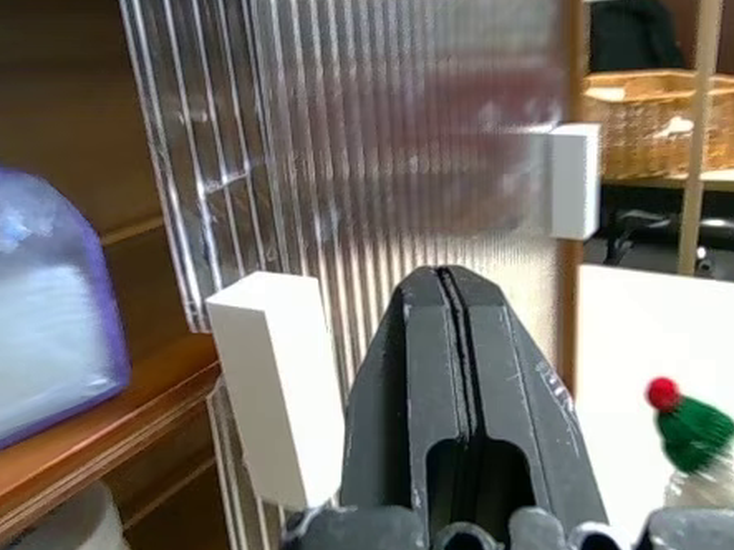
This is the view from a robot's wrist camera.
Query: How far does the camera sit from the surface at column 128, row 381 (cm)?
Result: 15.0
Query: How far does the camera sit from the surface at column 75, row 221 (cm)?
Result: 13.3
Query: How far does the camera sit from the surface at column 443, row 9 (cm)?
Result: 23.2
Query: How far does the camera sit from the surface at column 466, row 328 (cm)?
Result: 8.2
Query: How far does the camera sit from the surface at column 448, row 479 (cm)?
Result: 6.8
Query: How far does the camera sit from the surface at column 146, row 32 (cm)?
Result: 13.6
